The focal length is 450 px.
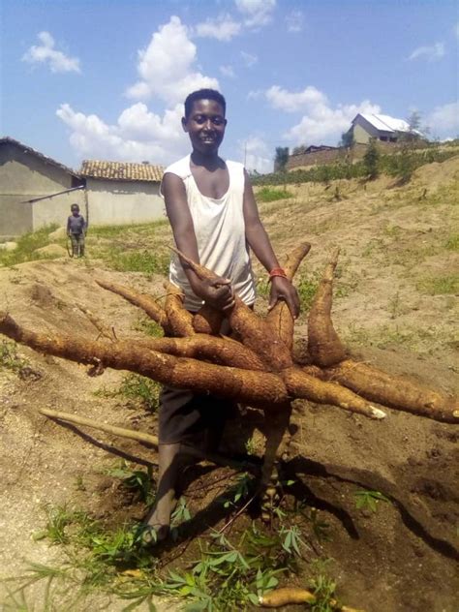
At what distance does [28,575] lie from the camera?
1.85 metres

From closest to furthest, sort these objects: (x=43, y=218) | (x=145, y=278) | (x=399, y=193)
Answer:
(x=145, y=278)
(x=399, y=193)
(x=43, y=218)

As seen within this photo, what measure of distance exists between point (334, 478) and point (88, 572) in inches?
47.7

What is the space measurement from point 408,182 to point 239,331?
41.0 feet

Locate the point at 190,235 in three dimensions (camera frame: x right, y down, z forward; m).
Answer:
(-0.19, -0.33, 2.15)

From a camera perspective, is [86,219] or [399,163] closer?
[399,163]

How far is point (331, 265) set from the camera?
2.39 meters

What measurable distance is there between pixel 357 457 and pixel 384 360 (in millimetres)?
1315

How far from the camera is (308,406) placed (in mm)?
3076

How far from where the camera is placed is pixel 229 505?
2184mm

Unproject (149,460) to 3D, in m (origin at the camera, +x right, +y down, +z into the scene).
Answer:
(-0.46, 0.89, 2.61)

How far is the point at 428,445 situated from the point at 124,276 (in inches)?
236

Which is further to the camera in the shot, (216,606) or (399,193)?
(399,193)

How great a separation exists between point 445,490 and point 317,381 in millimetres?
1037

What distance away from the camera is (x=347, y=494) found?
2.21 meters

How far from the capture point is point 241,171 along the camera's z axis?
238cm

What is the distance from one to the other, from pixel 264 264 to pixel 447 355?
8.21ft

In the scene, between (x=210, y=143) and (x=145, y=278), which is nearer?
(x=210, y=143)

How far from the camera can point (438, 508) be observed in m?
2.16

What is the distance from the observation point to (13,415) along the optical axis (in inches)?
104

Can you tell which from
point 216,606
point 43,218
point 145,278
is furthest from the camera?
point 43,218

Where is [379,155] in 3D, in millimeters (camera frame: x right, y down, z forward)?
(5194, -5228, 15766)

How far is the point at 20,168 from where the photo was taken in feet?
60.8
